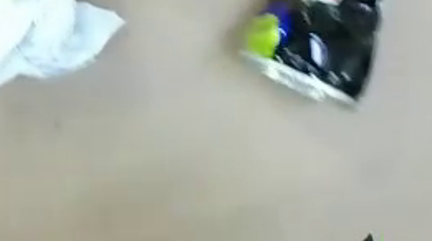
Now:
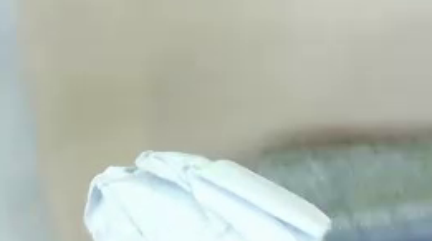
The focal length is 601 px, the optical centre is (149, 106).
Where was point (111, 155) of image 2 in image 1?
out of view
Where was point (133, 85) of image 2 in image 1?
out of view
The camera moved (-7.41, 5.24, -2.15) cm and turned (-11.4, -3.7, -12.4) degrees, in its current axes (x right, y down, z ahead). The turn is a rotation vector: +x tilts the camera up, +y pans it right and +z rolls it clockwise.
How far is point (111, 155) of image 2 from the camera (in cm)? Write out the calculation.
In image 1: out of view, so can't triangulate
Estimated depth ≈ 31.3 cm
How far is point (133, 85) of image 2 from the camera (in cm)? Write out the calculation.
In image 1: out of view, so can't triangulate
Estimated depth ≈ 30.1 cm
